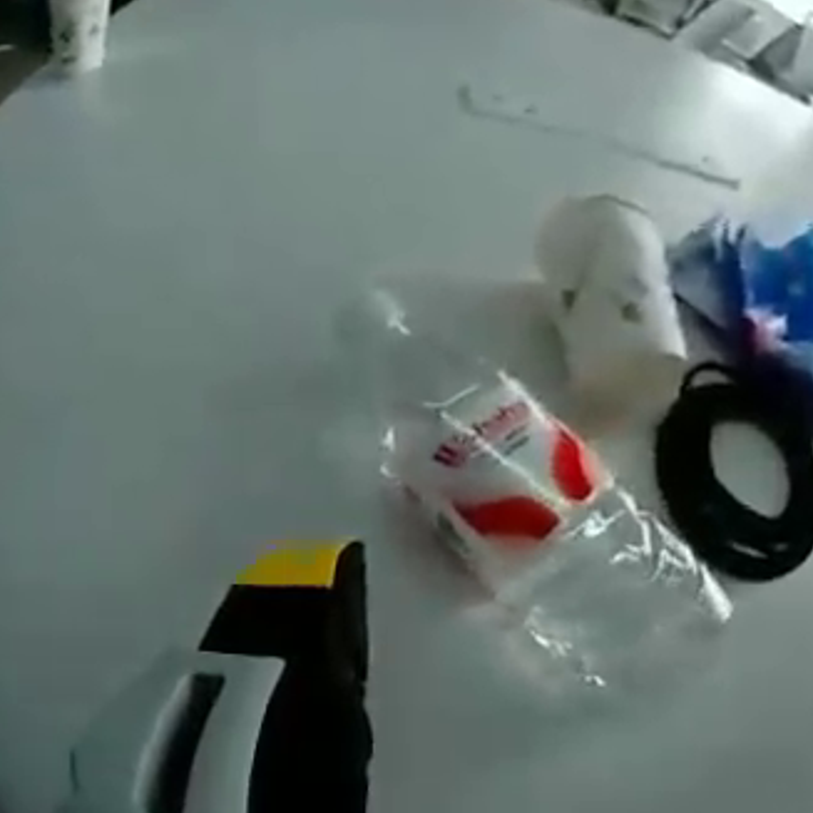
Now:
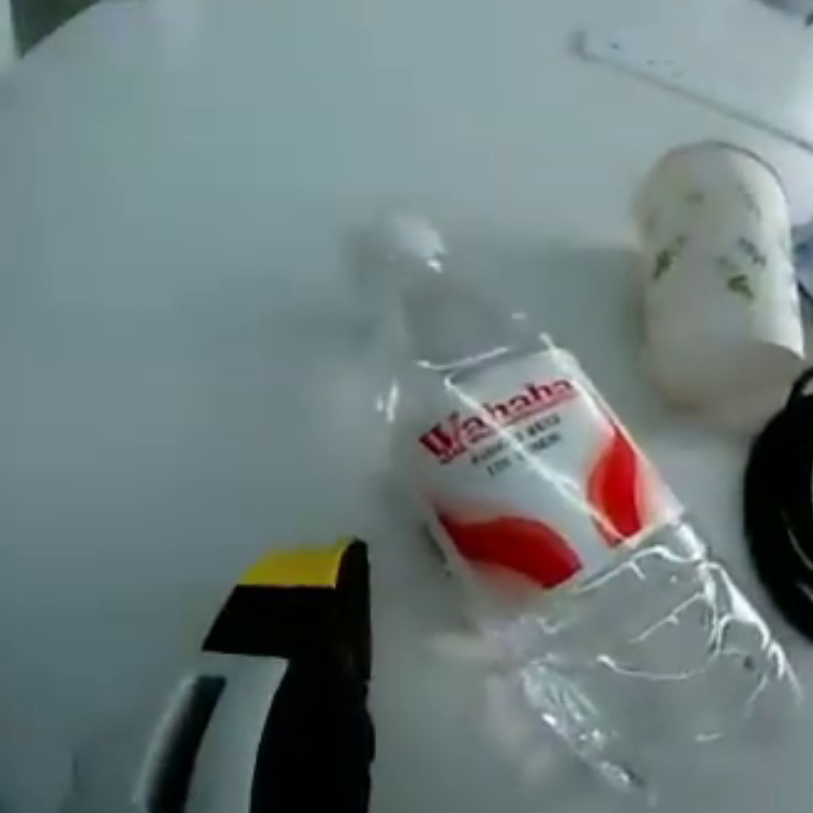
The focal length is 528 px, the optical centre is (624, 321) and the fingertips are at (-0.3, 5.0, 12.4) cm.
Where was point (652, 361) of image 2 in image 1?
[572, 376]
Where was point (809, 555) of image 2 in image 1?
[718, 510]
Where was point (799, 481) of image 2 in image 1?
[700, 455]
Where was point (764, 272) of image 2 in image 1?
[648, 298]
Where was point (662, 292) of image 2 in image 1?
[572, 323]
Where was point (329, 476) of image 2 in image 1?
[339, 496]
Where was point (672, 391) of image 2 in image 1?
[589, 396]
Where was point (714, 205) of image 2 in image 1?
[604, 251]
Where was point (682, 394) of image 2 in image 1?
[597, 397]
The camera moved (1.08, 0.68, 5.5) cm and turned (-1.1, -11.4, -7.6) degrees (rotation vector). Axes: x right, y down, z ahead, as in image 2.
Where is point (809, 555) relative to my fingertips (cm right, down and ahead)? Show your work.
In image 1: (718, 510)
Lens distortion: too large to triangulate
Estimated depth ≈ 16.7 cm
Right of the camera ≈ 6.6 cm
Down from the camera ≈ 8.4 cm
From the fingertips = (right, down, depth) - fingertips = (6.6, 8.4, 16.7) - (-0.3, 5.0, 12.4) = (6.9, 3.4, 4.3) cm
Would closing now pinch that exact spot? no
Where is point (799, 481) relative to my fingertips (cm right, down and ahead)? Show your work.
In image 1: (700, 455)
Lens distortion: too large to triangulate
Estimated depth ≈ 18.4 cm
Right of the camera ≈ 6.5 cm
Down from the camera ≈ 6.0 cm
From the fingertips = (right, down, depth) - fingertips = (6.5, 6.0, 18.4) - (-0.3, 5.0, 12.4) = (6.8, 1.0, 6.0) cm
Would closing now pinch that exact spot? no
